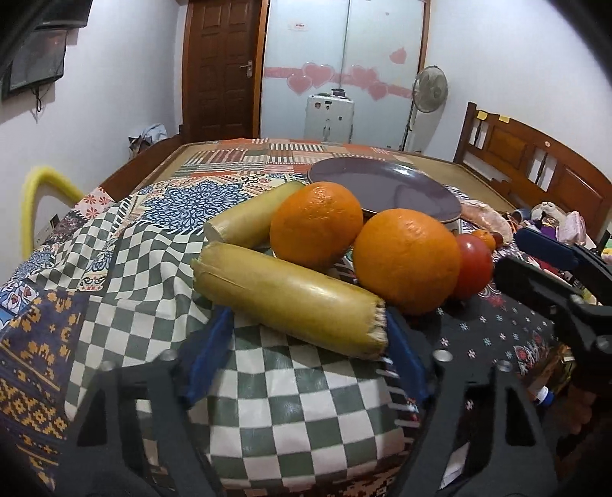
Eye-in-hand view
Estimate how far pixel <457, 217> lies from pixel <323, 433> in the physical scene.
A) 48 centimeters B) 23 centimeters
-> B)
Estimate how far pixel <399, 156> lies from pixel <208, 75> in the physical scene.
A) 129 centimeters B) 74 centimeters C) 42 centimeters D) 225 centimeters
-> D)
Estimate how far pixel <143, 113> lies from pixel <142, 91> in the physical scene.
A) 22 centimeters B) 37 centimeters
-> A)
